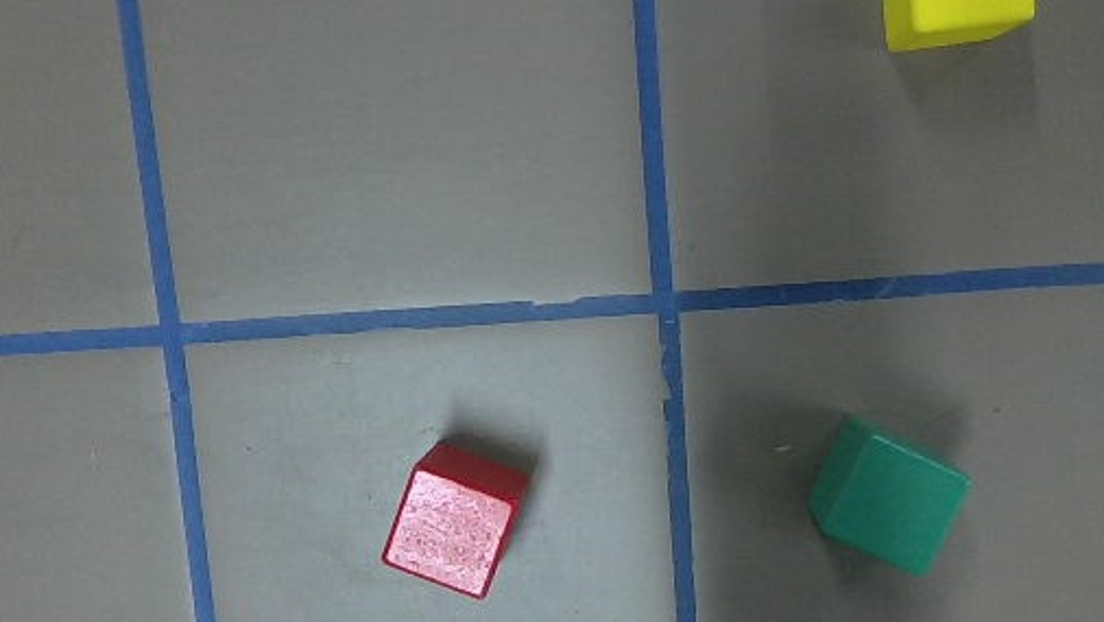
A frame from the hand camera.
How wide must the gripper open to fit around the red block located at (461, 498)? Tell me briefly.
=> My estimate is 5.0 centimeters.
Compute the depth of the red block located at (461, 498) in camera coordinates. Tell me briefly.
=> Depth: 45.2 centimeters.
